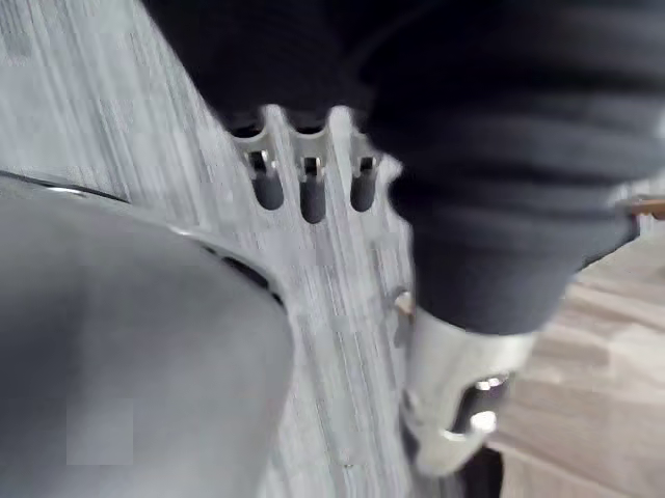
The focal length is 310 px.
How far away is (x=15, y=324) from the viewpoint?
0.114m

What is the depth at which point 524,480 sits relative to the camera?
57.8 cm

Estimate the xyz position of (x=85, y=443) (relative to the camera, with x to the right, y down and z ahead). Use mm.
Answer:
(-95, 69, 114)

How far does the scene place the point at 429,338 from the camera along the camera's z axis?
0.070 m

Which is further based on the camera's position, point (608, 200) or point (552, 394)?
point (552, 394)

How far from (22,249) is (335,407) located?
2.576 feet

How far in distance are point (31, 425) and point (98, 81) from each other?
56.1 cm

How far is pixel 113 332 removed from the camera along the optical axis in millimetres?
148

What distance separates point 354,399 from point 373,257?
15.17 inches

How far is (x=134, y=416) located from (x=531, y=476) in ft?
2.265

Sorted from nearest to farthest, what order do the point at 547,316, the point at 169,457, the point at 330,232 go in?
the point at 547,316
the point at 169,457
the point at 330,232

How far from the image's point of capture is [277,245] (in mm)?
672

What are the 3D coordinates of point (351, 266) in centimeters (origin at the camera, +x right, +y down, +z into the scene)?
(2.4, 2.2, 78.9)

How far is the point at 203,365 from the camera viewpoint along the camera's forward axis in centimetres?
19.4

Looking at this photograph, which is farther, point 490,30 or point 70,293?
point 70,293

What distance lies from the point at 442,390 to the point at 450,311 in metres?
0.023

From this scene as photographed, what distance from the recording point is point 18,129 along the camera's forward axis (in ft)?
1.397

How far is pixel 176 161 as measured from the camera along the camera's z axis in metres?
0.540

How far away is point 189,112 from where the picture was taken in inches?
21.48

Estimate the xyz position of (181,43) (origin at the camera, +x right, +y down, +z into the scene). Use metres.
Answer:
(-0.034, -0.045, 0.065)

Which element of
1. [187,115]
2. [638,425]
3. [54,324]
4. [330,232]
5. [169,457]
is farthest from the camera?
[330,232]

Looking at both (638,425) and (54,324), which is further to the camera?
(638,425)

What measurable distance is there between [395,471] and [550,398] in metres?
0.632
